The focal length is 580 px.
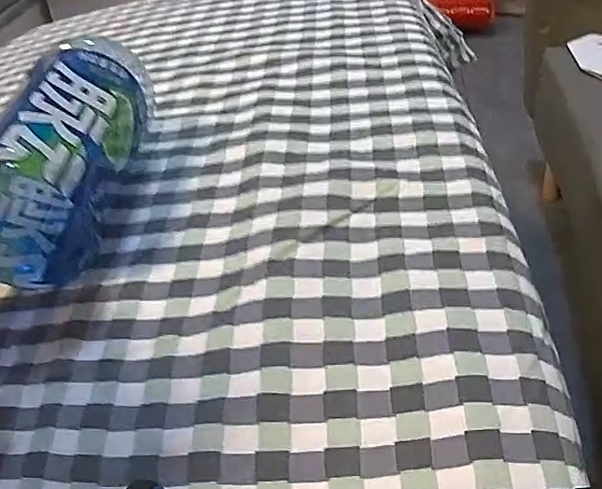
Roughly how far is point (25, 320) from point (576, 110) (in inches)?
27.78

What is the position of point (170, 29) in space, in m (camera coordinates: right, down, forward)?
(-0.107, -0.175, 0.436)

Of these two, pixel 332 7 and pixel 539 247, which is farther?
pixel 539 247

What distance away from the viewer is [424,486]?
0.467ft

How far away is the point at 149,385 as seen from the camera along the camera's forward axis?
0.18 meters

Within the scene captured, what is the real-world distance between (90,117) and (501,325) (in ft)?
0.57

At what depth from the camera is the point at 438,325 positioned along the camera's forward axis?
0.598 ft

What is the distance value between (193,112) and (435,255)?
17.5cm

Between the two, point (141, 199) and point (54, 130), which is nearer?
point (54, 130)

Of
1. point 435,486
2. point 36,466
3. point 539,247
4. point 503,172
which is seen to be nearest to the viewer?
point 435,486

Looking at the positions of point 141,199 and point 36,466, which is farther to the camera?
point 141,199

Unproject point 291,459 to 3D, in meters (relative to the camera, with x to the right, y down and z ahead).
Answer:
(-0.003, 0.061, 0.156)

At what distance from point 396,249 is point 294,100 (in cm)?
13.3

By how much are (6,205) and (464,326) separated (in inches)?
6.56

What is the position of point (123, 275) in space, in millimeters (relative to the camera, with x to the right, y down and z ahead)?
(-71, 11, 224)

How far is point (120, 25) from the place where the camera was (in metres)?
0.47

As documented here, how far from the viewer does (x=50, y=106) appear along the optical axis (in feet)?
0.69

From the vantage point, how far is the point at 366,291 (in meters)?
0.20

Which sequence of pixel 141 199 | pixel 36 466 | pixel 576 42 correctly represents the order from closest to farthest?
pixel 36 466 < pixel 141 199 < pixel 576 42

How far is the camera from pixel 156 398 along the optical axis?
17.8 centimetres

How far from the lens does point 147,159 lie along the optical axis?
0.29 meters

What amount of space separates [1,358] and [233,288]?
97 mm

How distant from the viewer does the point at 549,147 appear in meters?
0.82
